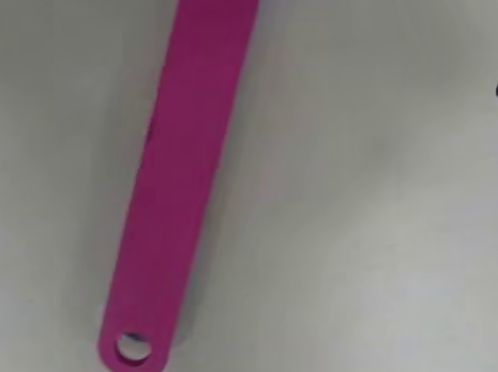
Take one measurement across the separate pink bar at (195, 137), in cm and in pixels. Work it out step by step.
Physical size ≈ 1.9 cm
Opposite edges: (149, 125), (221, 144)
Size in pixels = √((221 − 149)² + (144 − 125)²) = 74 px
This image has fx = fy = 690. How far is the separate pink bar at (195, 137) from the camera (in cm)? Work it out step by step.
Depth = focal length × physical size / size in pixels = 690 × 1.9 / 74 = 17.7 cm
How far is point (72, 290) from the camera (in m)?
0.198
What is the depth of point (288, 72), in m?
0.184
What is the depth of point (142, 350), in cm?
19.3
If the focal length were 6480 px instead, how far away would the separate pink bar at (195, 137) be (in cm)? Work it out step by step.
Depth = focal length × physical size / size in pixels = 6480 × 1.9 / 74 = 166.4 cm
